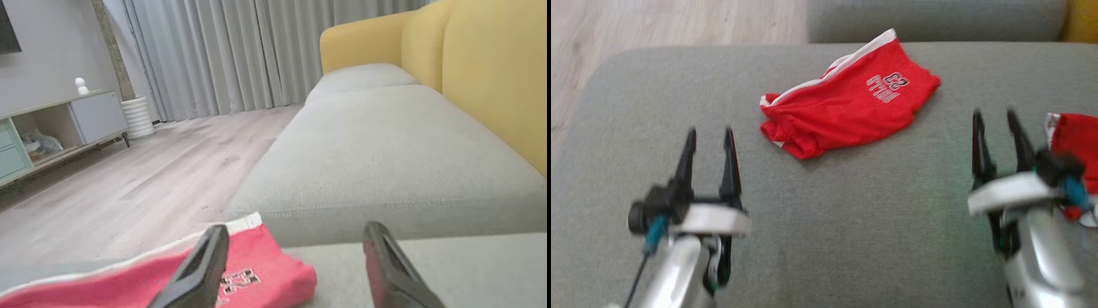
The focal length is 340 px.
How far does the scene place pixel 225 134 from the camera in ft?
9.402

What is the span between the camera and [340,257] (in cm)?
33.2

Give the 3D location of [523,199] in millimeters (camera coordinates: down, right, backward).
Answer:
(64, 369, -467)

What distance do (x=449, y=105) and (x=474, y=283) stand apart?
0.812m

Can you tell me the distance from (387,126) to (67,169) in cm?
264.9

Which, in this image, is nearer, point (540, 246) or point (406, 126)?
point (540, 246)

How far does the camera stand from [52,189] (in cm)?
221.3

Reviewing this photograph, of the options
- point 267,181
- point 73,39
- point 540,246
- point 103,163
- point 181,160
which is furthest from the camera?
point 73,39

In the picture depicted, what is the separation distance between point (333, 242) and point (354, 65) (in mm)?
2435

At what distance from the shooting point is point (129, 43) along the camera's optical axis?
12.684ft

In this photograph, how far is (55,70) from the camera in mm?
2840

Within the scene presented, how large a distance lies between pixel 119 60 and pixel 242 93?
120.7 centimetres

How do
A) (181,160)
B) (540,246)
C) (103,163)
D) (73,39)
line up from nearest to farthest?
(540,246)
(181,160)
(103,163)
(73,39)

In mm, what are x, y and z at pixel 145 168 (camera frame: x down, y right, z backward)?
(100, -844, -2274)

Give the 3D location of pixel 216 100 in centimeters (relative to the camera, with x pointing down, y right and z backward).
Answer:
(-57.9, -62.0, -388.4)

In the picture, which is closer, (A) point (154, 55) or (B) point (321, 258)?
(B) point (321, 258)

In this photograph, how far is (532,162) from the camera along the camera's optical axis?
59.2 centimetres

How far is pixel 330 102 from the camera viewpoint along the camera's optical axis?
125.9 cm

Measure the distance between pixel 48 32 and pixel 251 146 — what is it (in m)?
1.917

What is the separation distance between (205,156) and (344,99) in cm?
129.6

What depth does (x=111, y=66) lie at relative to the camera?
3.445 metres

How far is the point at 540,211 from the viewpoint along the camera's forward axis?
1.512ft

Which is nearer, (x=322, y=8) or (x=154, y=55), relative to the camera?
(x=322, y=8)
